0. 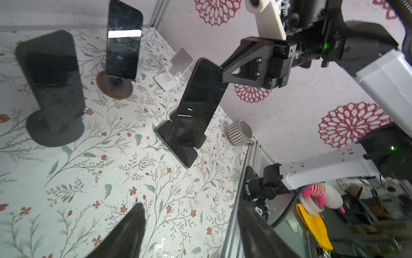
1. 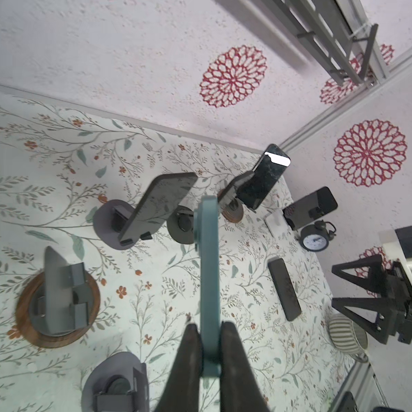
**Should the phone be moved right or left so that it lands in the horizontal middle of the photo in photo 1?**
left

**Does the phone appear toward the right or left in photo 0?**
left

